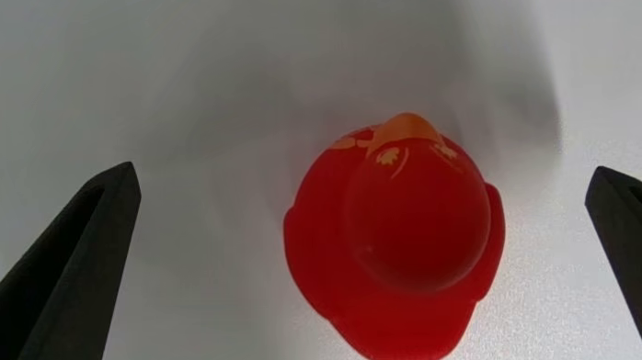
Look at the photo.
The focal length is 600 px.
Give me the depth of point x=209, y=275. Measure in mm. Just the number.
135
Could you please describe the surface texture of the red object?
Smooth and shiny
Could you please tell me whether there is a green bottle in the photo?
No, there is no green bottle in the photo.
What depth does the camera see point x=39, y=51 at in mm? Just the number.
125
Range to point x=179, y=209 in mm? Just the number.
133
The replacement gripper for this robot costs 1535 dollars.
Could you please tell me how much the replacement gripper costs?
The replacement gripper costs 1535 dollars.
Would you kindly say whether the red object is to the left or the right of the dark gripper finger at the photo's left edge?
Right
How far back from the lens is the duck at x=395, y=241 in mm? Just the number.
97
